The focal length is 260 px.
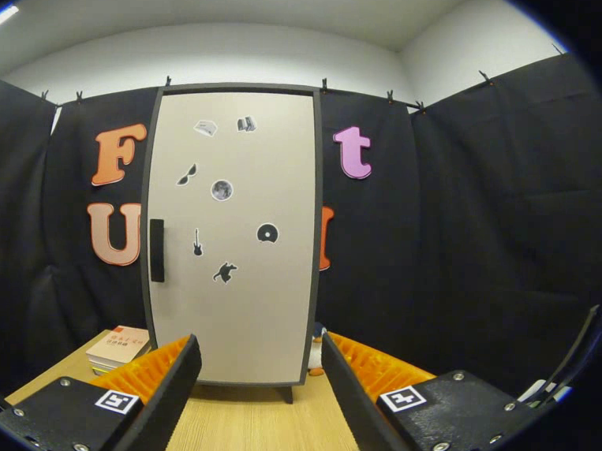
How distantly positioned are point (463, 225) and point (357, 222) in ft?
1.624

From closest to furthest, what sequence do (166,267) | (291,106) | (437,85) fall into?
(166,267)
(291,106)
(437,85)

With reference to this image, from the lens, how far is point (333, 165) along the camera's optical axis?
1.126 m

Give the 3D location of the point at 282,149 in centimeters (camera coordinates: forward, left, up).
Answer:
(51.2, 3.3, 18.0)

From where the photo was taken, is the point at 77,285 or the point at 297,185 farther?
the point at 77,285

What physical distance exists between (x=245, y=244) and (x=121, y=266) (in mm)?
766

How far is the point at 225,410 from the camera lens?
46.9 cm

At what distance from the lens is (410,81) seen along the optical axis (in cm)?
155.1

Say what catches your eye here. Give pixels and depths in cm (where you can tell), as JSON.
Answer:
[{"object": "cabinet", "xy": [230, 233], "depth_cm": 47.7}, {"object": "dark handle", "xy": [156, 250], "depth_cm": 43.4}, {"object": "desk", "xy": [250, 426]}]

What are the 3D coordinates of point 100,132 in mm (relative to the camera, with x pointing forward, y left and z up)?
(862, 907, 522)

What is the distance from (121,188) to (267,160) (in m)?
0.777

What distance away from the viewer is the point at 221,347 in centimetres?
46.6

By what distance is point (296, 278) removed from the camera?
1.643 feet

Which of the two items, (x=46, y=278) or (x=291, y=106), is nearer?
(x=291, y=106)

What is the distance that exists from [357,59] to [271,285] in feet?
5.919

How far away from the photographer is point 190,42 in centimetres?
114.4

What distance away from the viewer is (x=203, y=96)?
18.98 inches

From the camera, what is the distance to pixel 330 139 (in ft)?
3.704
